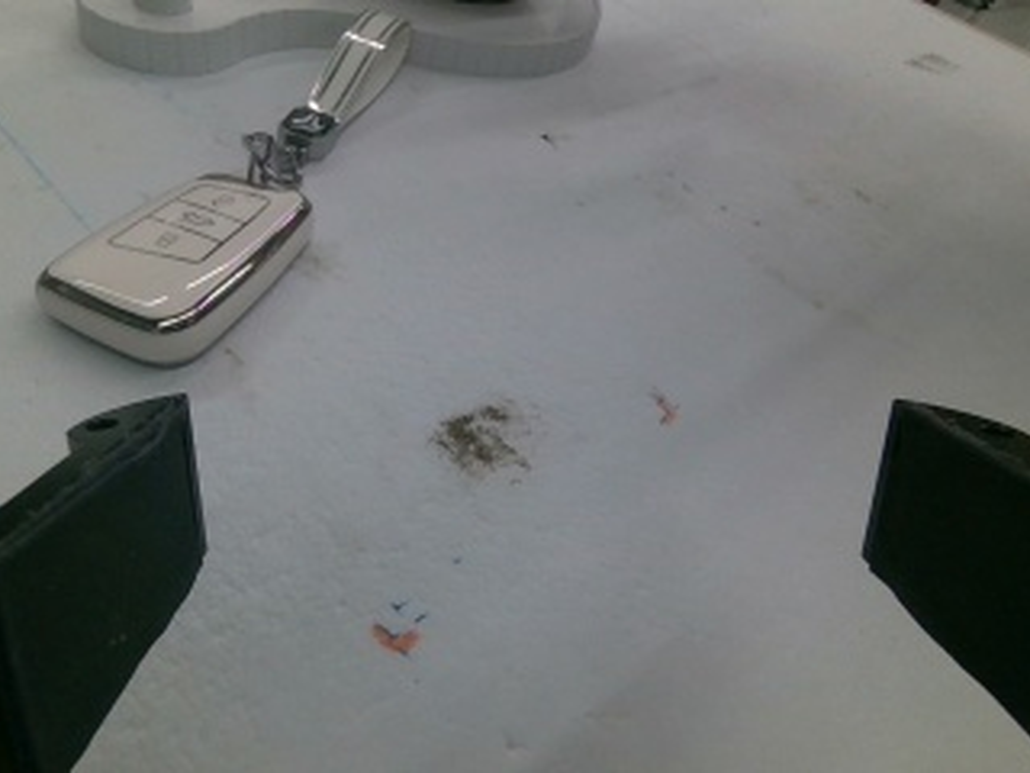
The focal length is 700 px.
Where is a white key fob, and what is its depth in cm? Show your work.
Pixel: (178, 265)
Opposite edges: (80, 335), (304, 200)
Apparent size = √((304 - 80)² + (335 - 200)²) = 262 px
Actual size ≈ 6.8 cm
Distance from the camera = focal length × actual size / apparent size = 700 × 6.8 / 262 = 18.2 cm
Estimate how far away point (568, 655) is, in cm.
14.3
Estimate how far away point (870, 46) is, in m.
0.471
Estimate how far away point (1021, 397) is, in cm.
23.6
